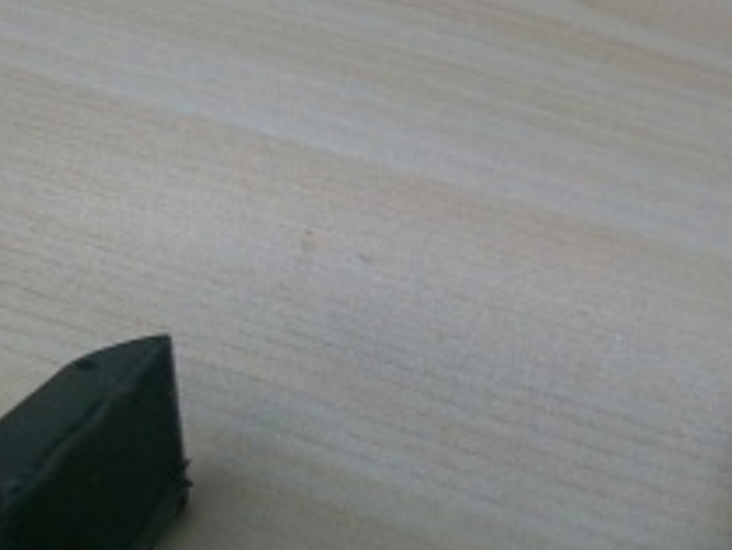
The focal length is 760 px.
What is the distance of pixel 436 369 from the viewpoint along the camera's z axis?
4.31 inches

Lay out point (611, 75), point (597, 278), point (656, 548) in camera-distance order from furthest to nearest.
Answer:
point (611, 75), point (597, 278), point (656, 548)

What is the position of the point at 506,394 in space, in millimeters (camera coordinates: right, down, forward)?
(20, 17, 107)

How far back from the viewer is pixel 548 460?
101mm

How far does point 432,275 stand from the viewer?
0.388ft

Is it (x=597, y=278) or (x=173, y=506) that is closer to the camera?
(x=173, y=506)

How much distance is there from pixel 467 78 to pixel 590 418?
68mm

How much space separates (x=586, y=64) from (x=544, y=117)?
1.6 centimetres

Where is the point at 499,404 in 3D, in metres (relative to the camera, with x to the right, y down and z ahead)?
(0.019, 0.018, 0.106)

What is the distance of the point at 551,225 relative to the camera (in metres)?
0.12

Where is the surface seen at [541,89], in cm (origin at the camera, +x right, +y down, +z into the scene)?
(3.2, -3.4, 13.8)

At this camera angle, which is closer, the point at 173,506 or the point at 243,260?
the point at 173,506

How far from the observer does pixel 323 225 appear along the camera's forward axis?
125 mm

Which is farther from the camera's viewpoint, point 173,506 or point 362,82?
point 362,82

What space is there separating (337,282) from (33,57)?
0.253 ft

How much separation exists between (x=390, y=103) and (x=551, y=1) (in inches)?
1.63

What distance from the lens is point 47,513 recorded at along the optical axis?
6.3 cm

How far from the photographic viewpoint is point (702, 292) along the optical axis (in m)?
0.11

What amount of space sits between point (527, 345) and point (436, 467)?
0.91 inches

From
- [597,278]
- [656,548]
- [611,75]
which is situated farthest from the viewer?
[611,75]

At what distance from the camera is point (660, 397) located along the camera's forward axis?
0.10 metres

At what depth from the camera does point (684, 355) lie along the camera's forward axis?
108mm
